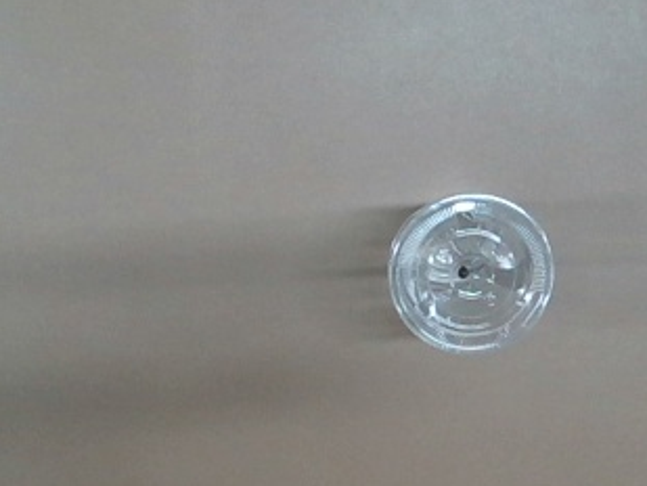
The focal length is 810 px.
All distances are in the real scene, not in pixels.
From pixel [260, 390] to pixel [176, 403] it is 2.7 in.
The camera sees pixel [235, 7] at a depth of 23.7 in.
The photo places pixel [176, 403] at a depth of 25.7 in.
